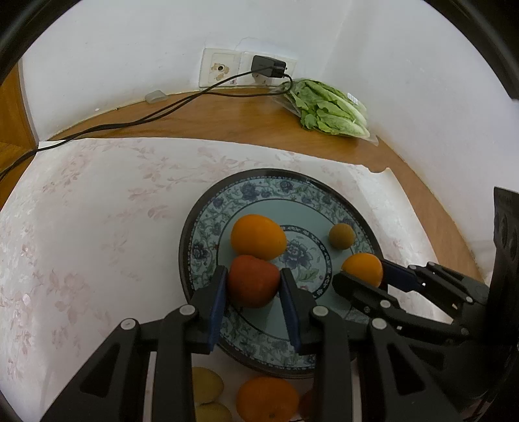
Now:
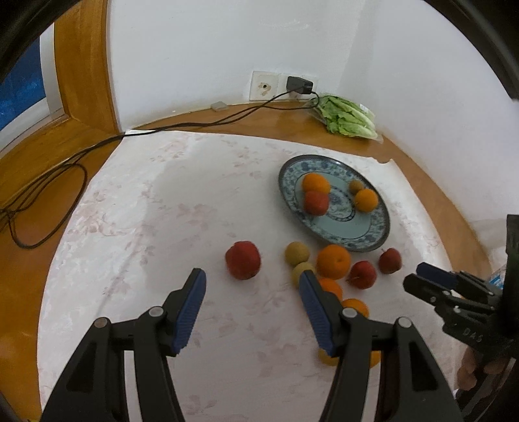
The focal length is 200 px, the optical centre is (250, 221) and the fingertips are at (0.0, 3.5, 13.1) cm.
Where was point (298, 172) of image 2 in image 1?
[234, 205]
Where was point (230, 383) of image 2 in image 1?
out of view
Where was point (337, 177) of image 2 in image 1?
[307, 206]
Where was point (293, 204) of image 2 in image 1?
[207, 280]
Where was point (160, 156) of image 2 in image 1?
[53, 183]
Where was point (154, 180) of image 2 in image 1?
[36, 227]
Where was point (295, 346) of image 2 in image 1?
out of view
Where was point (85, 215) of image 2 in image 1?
out of view
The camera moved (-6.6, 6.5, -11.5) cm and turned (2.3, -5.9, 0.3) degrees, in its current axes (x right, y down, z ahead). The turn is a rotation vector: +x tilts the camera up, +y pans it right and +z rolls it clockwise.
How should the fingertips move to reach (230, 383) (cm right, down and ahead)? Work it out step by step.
Same point in image 1: out of view, so can't triangulate
Depth ≈ 12.1 cm
Right of the camera ≈ -1.6 cm
Down from the camera ≈ 13.1 cm
From the fingertips = (right, down, depth) - fingertips = (-1.6, 13.1, 12.1) - (0.0, 3.5, 13.1) = (-1.6, 9.6, -1.0) cm
Is that point where the fingertips would close? no
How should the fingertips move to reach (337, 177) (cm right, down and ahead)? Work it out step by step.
Same point in image 1: (307, 206)
Lens distortion: too large to triangulate
Depth ≈ 29.6 cm
Right of the camera ≈ 14.0 cm
Down from the camera ≈ -7.1 cm
From the fingertips = (right, down, depth) - fingertips = (14.0, -7.1, 29.6) - (0.0, 3.5, 13.1) = (14.0, -10.6, 16.5) cm
Is that point where the fingertips would close? no
